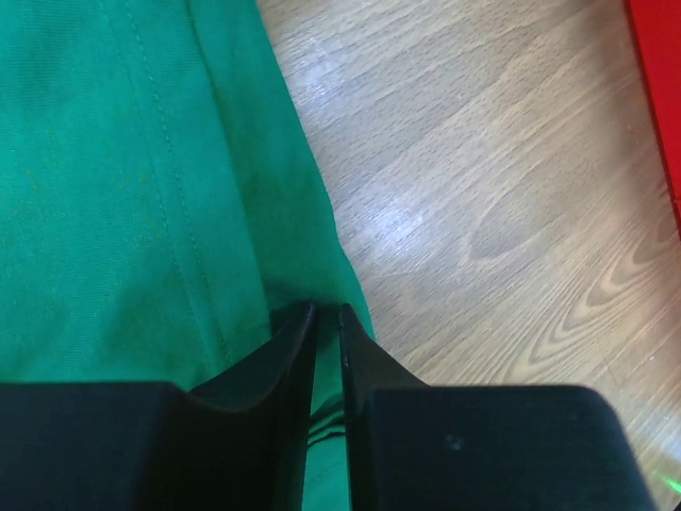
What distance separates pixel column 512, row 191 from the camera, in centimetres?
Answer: 18.6 cm
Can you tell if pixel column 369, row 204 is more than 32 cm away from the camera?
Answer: nope
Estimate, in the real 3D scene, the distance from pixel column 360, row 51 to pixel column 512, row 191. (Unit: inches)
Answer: 3.6 in
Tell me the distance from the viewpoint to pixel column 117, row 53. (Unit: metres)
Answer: 0.114 m
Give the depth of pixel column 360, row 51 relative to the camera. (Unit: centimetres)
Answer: 14.8 cm
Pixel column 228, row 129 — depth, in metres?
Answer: 0.130 m
